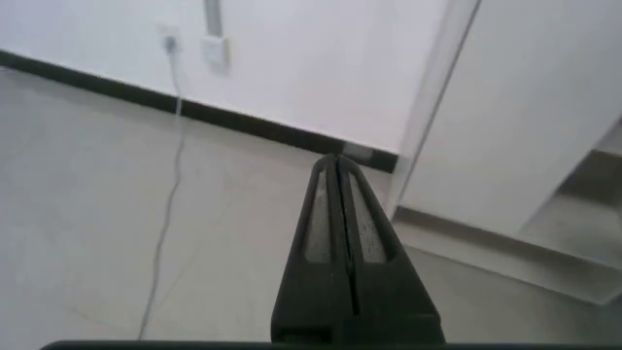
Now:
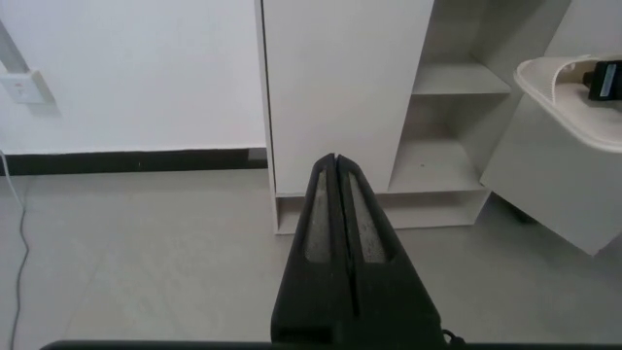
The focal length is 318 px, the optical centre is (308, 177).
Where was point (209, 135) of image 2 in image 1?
[345, 126]
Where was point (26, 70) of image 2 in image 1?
[220, 36]
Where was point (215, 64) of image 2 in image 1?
[377, 65]
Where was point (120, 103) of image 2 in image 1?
[280, 79]
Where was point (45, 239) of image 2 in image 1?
[192, 176]
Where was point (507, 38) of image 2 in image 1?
out of view
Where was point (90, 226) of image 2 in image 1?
[227, 176]
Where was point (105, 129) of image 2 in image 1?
[260, 97]
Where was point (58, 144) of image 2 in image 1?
[220, 100]
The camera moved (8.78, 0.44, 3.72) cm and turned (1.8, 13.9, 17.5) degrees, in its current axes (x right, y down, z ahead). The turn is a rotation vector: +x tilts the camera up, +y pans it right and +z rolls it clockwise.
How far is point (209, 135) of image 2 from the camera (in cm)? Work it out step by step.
In image 1: (345, 126)
Lens distortion: small
With the camera's turn undone = (345, 126) rotated by (-1.8, -13.9, -17.5) degrees = (253, 139)
Disparity in x = 253 − 209 = 44 px
Pixels from centre = 253 − 308 = -55 px
Depth = (focal length × move right − pixels from centre × move ahead) / disparity = (318 × 8.78 − (-55) × 3.72) / 44 = (2792.04 − (-204.6)) / 44 = 2996.64 / 44 = 68.1 cm
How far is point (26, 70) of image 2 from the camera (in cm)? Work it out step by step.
In image 1: (220, 36)
Lens distortion: small
With the camera's turn undone = (220, 36) rotated by (-1.8, -13.9, -17.5) degrees = (89, 80)
Disparity in x = 89 − 26 = 63 px
Pixels from centre = 89 − 308 = -219 px
Depth = (focal length × move right − pixels from centre × move ahead) / disparity = (318 × 8.78 − (-219) × 3.72) / 63 = (2792.04 − (-814.68)) / 63 = 3606.72 / 63 = 57.2 cm
